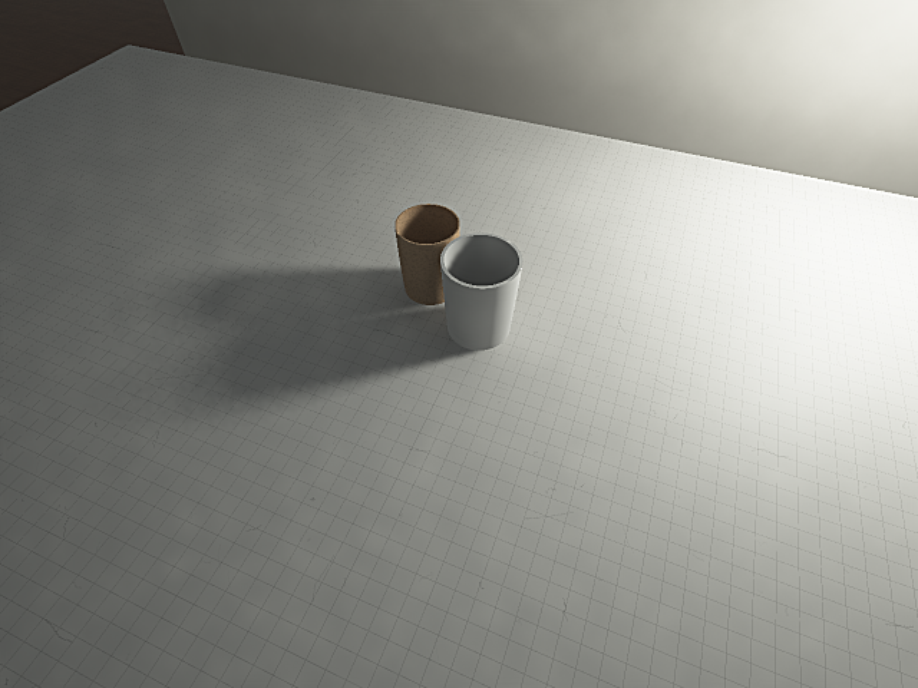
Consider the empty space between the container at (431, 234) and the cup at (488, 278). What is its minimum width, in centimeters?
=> 0.9
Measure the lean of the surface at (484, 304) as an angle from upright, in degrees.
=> 3
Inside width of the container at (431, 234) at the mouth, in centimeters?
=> 6.1
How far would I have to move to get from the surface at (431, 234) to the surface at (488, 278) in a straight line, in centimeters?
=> 8.4
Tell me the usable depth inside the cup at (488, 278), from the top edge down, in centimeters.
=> 8.7
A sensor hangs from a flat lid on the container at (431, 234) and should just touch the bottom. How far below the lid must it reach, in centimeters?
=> 8.0
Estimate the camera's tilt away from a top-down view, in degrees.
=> 39
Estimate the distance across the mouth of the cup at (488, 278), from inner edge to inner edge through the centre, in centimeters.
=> 6.8
